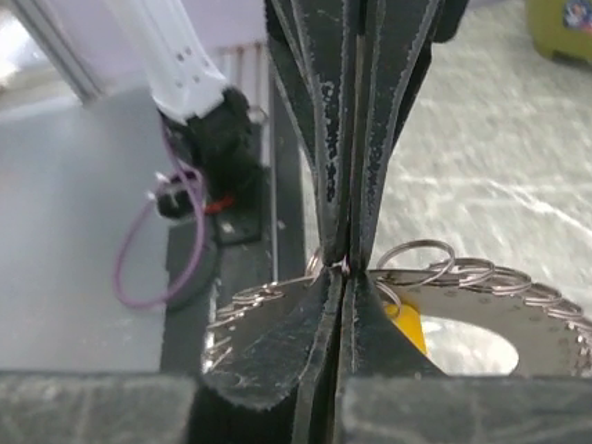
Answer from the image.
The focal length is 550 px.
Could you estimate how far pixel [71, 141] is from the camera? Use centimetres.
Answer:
85.5 centimetres
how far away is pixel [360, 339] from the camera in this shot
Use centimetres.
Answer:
9.3 centimetres
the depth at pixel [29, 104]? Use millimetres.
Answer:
953 millimetres
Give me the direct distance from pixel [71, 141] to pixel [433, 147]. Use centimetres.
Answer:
54.3 centimetres
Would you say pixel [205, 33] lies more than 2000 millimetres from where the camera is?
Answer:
no
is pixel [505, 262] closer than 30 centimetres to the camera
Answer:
no
